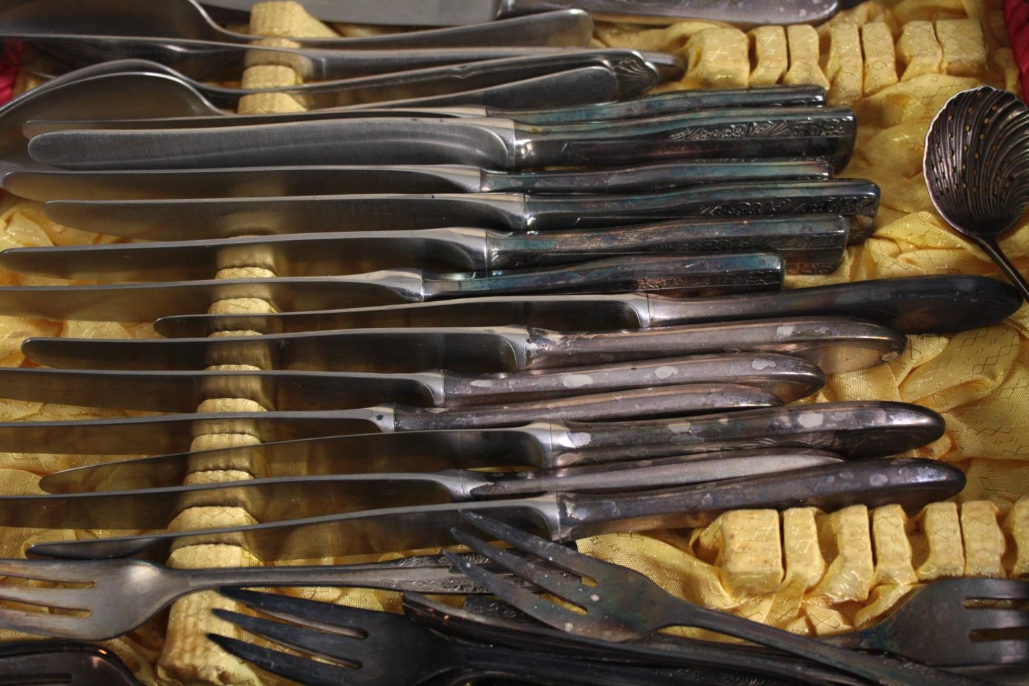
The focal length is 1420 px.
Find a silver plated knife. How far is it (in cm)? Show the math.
Location: (555, 509)
Opposite edges: (36, 552), (958, 480)
Span in the image = sqrt((958 - 36)^2 + (552 - 480)^2) = 925 px
Physical span ≈ 22.3 cm
Depth = focal length * physical span / span in the image = 1420 * 22.3 / 925 = 34.2 cm
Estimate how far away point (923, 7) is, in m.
0.438
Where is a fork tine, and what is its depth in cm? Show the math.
Location: (304, 611)
Opposite edges: (218, 590), (379, 623)
Span in the image = sqrt((379 - 218)^2 + (623 - 590)^2) = 164 px
Physical span ≈ 3.9 cm
Depth = focal length * physical span / span in the image = 1420 * 3.9 / 164 = 33.8 cm
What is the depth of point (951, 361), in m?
0.378
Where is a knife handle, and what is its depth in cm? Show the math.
Location: (761, 496)
Opposite edges: (558, 517), (962, 474)
Span in the image = sqrt((962 - 558)^2 + (517 - 474)^2) = 406 px
Physical span ≈ 9.8 cm
Depth = focal length * physical span / span in the image = 1420 * 9.8 / 406 = 34.3 cm
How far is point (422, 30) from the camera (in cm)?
45.4
